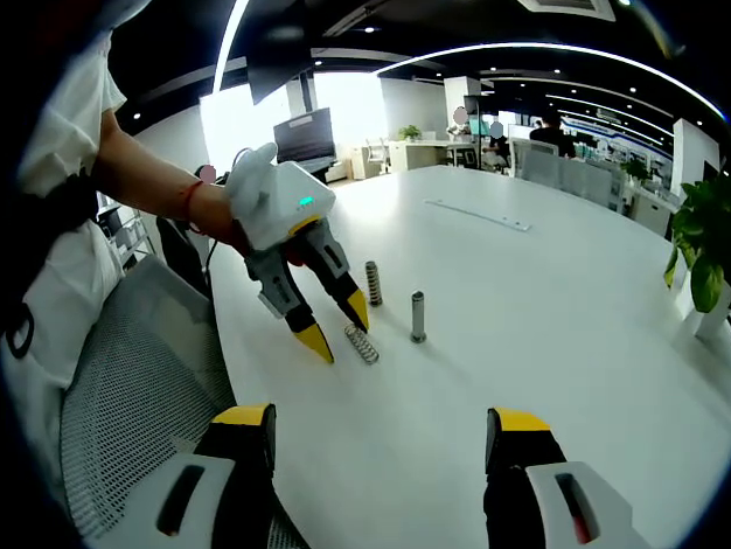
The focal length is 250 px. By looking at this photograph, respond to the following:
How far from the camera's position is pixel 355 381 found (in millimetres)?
219

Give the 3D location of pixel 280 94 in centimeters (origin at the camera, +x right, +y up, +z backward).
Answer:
(-150.3, 320.2, -333.1)

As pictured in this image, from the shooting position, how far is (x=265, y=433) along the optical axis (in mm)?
69

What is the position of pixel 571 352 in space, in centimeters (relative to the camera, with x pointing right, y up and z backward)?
(22.4, -8.0, -19.1)

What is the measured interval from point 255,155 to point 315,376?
204mm

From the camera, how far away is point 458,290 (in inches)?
12.26

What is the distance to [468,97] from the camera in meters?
2.959

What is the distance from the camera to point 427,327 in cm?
26.5

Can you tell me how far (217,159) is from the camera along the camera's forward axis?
326.5 cm

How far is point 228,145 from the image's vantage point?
3270mm

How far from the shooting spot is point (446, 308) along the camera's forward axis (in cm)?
28.5

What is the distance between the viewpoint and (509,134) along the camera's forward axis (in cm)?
225.1

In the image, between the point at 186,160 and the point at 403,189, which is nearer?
the point at 403,189

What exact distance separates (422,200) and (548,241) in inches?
14.35

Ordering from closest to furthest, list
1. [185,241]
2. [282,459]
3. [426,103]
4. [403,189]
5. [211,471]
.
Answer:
[211,471] → [282,459] → [403,189] → [185,241] → [426,103]

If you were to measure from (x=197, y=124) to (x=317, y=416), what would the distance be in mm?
4604

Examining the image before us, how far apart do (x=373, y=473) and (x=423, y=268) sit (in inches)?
11.41

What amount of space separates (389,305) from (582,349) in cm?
24.6

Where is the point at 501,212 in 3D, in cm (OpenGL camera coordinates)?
(33.8, 16.3, -54.3)

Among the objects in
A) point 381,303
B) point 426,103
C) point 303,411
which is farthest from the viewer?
point 426,103

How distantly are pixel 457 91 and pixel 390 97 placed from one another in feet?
5.242

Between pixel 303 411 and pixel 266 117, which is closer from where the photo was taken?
pixel 303 411

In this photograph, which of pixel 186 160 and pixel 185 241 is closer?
pixel 185 241
